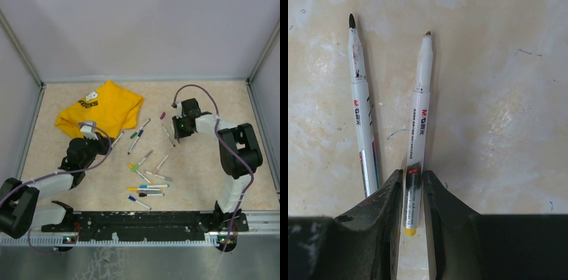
From where the picture was taken, the pen at (421,105) is about 13.1 cm away.
Measured from the camera, pixel (317,130) is 15.2 cm away.
In camera coordinates, pixel (461,191) has a depth of 15.2 cm.
The camera is separated from pixel (357,237) by 4.3 cm.
The direct distance between the pen at (421,105) and pixel (552,139) works out to 7.8 cm.
Of pixel (552,139) and pixel (321,173), the more distant from the viewpoint is pixel (321,173).
